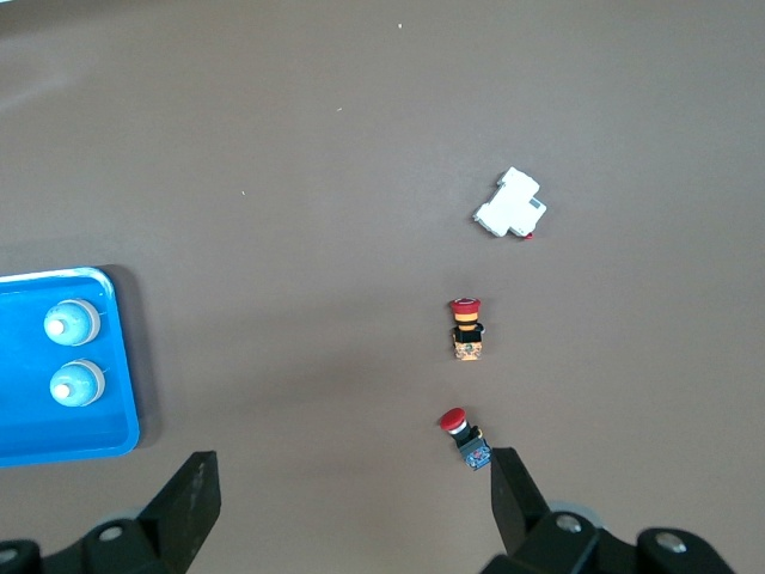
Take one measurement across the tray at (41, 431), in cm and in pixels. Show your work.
Real span ≈ 26.3 cm
Edge pixels: (53, 271), (71, 459)
Span in pixels = sqrt((71 - 53)^2 + (459 - 271)^2) = 189 px
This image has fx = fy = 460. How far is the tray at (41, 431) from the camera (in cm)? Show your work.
Distance = focal length * real span / span in pixels = 460 * 26.3 / 189 = 64.0 cm
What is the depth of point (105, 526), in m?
0.104
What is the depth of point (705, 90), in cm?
57.4
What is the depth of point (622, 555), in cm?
10.0
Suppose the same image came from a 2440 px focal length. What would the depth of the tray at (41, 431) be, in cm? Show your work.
Distance = focal length * real span / span in pixels = 2440 * 26.3 / 189 = 339.5 cm
